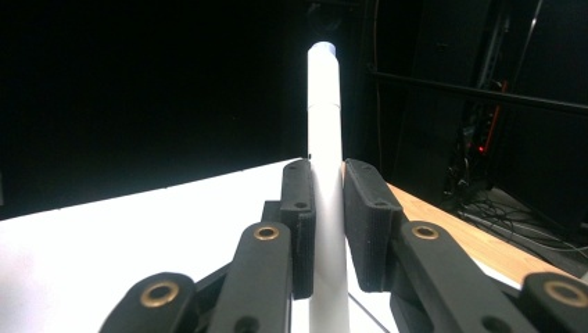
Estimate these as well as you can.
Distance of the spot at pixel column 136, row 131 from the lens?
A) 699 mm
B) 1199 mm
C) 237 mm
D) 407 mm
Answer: A)
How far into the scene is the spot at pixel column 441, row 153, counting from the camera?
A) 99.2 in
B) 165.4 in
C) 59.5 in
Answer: C)
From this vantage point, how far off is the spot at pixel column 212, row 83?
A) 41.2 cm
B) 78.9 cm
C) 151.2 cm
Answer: B)
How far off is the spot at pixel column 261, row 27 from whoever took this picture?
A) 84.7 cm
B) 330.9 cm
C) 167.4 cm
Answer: A)
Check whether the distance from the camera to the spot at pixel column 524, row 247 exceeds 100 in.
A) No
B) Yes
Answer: A)
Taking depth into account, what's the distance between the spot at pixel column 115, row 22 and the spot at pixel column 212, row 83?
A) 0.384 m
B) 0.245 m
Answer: B)
